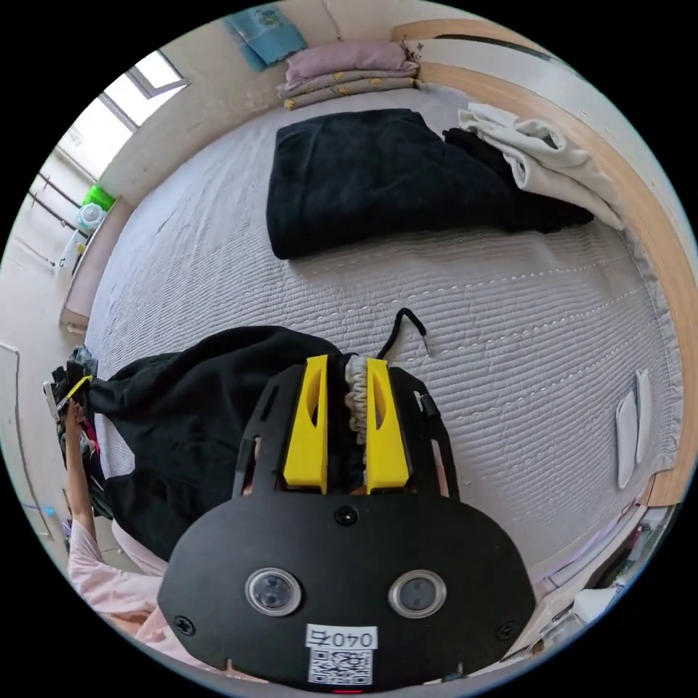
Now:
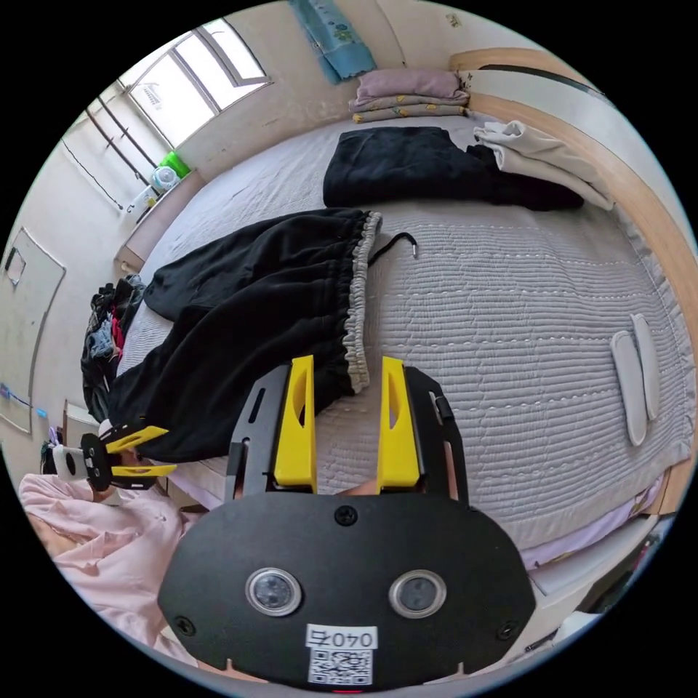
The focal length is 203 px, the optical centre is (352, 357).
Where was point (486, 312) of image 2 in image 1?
[518, 428]
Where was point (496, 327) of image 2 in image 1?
[526, 443]
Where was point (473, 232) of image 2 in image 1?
[496, 294]
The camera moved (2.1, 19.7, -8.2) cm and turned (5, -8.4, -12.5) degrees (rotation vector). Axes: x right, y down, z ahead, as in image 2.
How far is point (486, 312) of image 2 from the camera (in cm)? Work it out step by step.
Match in image 1: (518, 428)
Lens distortion: too large to triangulate
Depth ≈ 22.5 cm
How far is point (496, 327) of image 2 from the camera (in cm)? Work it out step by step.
Match in image 1: (526, 443)
Lens distortion: too large to triangulate
Depth ≈ 21.5 cm
